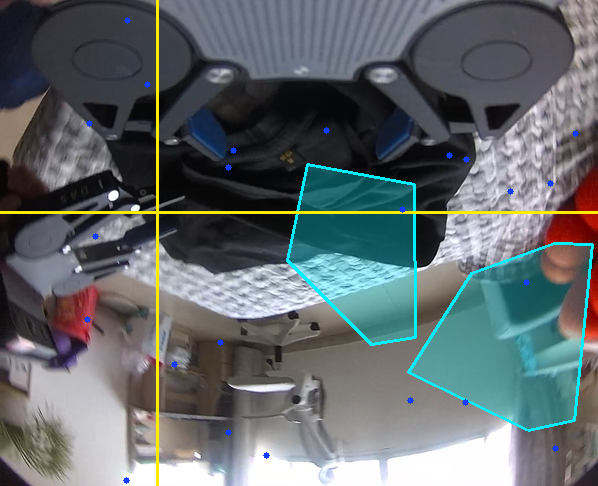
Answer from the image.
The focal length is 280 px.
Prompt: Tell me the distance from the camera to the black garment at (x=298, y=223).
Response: 24.2 cm

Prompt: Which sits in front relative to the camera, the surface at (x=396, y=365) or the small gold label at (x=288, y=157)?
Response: the small gold label at (x=288, y=157)

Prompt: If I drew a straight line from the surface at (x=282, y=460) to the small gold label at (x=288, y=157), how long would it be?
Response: 252.3 cm

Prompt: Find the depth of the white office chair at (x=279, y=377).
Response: 140.5 cm

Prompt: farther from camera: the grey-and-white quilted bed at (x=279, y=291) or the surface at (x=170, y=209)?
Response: the grey-and-white quilted bed at (x=279, y=291)

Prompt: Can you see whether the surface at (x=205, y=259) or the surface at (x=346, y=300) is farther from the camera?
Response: the surface at (x=346, y=300)

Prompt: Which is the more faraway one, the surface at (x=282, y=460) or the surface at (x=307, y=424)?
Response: the surface at (x=282, y=460)

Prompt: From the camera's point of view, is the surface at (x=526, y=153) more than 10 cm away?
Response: yes

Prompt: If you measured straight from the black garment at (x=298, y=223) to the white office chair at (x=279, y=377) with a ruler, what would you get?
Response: 145.8 cm

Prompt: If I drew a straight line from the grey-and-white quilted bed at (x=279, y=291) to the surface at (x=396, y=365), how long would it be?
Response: 185.8 cm

